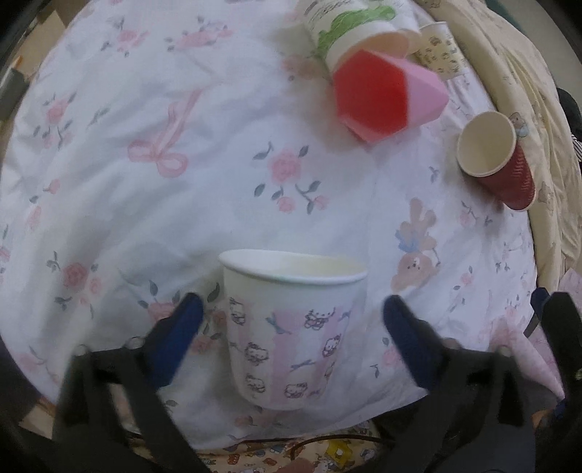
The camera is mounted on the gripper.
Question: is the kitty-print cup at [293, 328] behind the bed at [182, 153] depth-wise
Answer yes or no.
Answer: No.

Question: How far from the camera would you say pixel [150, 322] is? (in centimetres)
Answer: 11 cm from the camera.

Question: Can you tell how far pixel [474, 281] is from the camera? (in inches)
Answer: The camera is 8 in from pixel [474, 281].

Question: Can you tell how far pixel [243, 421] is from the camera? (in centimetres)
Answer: Depth: 11 cm.

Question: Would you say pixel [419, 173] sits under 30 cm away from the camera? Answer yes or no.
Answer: Yes.

